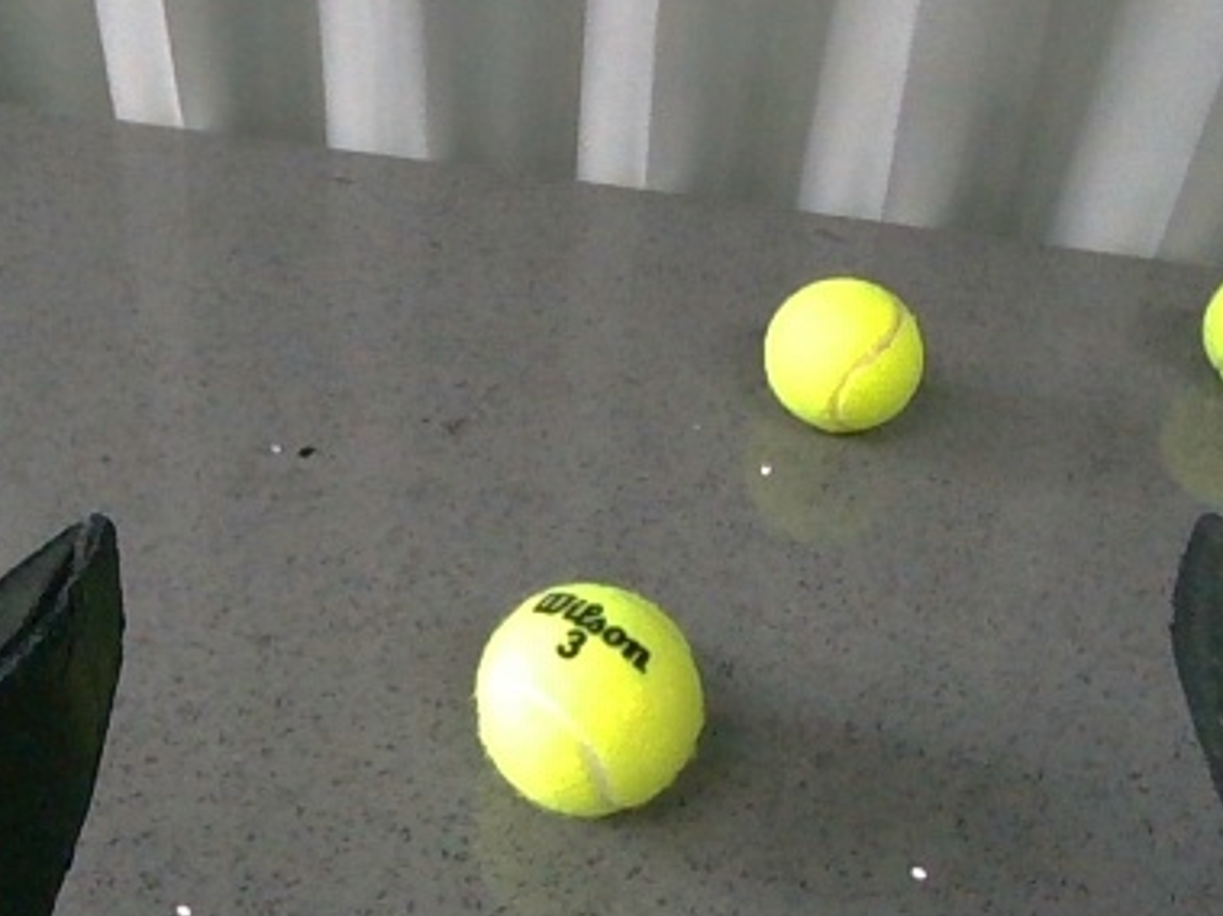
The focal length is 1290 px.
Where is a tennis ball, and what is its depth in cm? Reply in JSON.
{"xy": [588, 675], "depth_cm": 36.1}
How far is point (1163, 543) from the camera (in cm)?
50.9
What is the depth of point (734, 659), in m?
0.445
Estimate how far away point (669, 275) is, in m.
0.674
